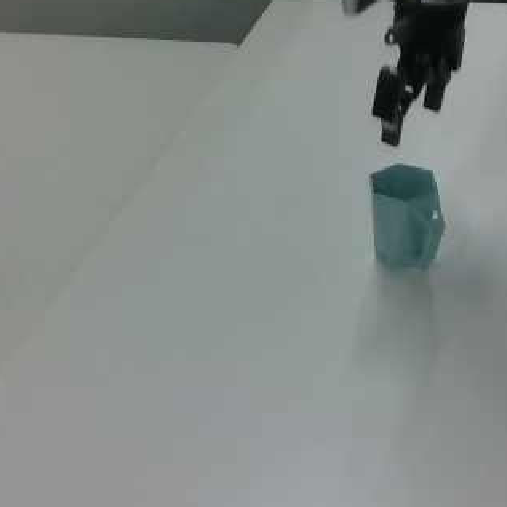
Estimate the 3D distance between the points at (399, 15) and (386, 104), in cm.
9.6
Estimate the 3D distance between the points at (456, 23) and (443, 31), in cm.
1.7
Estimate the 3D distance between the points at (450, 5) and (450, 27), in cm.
2.5
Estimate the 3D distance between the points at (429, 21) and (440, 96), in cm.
15.1
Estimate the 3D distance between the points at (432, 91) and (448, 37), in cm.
12.9
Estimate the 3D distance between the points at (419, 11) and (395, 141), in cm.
15.4
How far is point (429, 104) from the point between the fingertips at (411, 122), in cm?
4.3
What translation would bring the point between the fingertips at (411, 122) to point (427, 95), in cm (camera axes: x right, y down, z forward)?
2.3, -3.5, 1.9
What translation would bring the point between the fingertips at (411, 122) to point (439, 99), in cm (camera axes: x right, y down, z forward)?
3.4, -2.8, 1.2
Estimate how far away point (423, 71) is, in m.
1.057
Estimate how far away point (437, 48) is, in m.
1.028
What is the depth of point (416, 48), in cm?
103.1
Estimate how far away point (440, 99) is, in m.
1.144
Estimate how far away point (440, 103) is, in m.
1.147
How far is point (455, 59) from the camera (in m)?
1.123
